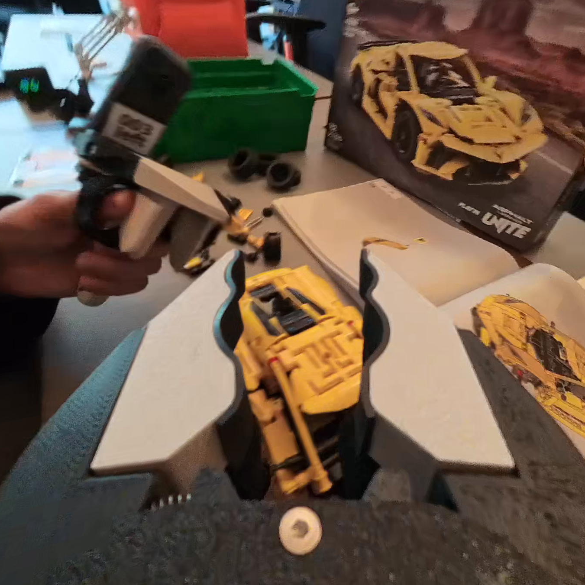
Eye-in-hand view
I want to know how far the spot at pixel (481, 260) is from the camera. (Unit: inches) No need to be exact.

15

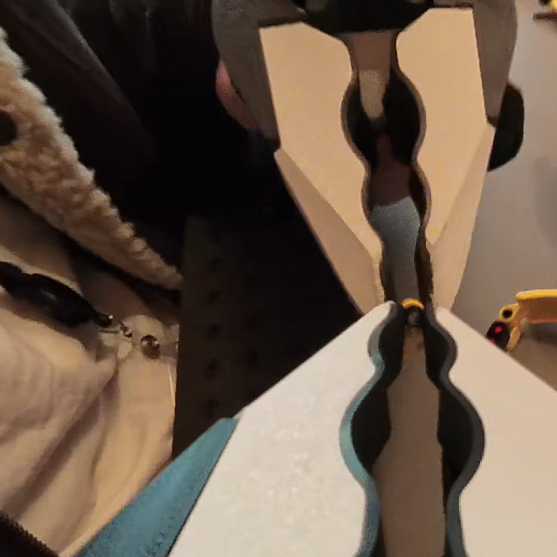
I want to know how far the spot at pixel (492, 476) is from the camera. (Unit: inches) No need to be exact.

3

